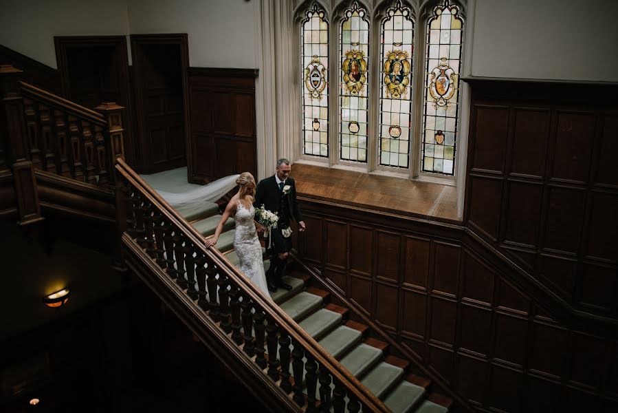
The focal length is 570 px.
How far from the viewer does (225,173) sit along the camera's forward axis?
29.8ft

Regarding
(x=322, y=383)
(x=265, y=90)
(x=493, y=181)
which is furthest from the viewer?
(x=265, y=90)

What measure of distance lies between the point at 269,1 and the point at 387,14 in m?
1.70

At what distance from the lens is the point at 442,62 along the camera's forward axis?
748cm

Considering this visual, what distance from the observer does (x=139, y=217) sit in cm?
639

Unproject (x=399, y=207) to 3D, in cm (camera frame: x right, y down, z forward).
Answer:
(120, 1, 758)

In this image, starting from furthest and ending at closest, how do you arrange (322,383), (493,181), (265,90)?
(265,90), (493,181), (322,383)

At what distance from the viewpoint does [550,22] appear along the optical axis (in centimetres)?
619

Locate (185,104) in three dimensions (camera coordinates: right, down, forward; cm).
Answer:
(-199, -164, 921)

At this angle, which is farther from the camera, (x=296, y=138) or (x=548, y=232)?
(x=296, y=138)

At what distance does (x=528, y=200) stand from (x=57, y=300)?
6385 mm

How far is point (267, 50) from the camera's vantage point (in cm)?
827

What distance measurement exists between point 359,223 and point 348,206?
284 millimetres

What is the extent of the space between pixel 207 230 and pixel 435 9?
13.8ft

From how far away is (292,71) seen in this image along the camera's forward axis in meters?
8.61

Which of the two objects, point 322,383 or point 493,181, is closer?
point 322,383

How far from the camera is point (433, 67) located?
7582mm

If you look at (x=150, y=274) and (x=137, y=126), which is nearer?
(x=150, y=274)

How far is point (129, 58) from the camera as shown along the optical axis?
955cm

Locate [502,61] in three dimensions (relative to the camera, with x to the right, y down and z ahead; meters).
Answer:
(2.21, -1.66, 6.56)

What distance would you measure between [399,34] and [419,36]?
350 mm

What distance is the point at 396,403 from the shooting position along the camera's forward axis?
7273 mm

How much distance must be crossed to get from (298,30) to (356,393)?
17.5 ft
